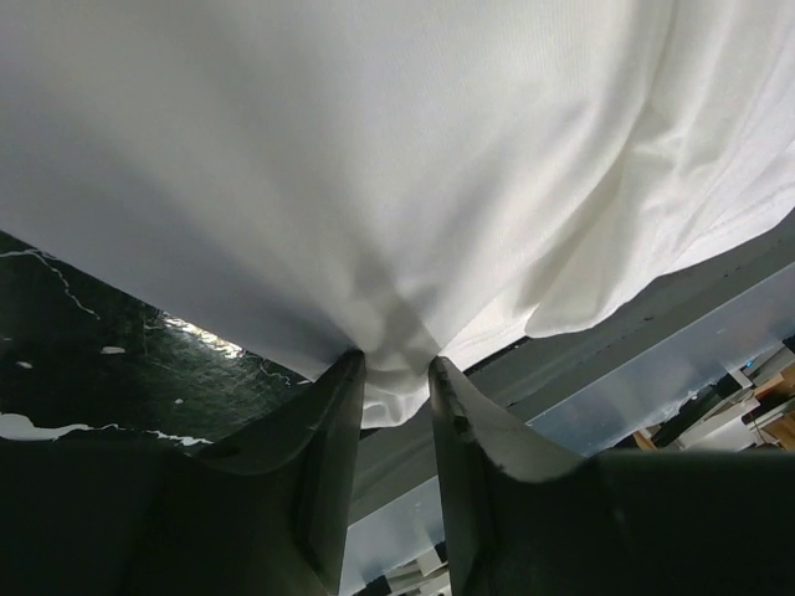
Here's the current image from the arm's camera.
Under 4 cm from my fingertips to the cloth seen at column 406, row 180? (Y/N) N.
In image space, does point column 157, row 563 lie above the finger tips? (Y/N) N.
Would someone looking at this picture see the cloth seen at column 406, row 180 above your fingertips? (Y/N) Y.
